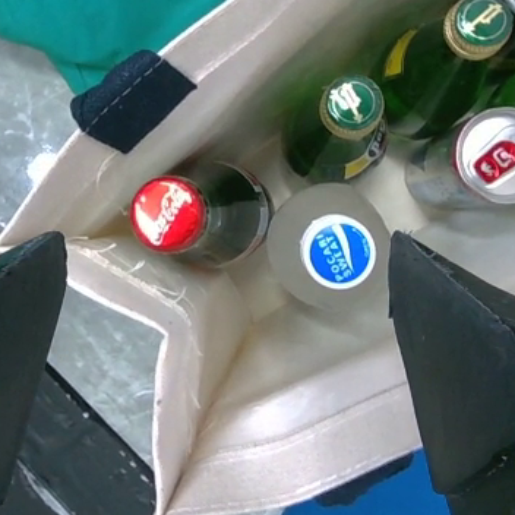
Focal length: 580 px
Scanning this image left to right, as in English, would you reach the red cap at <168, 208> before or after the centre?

Before

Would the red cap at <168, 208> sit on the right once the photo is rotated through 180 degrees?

Yes

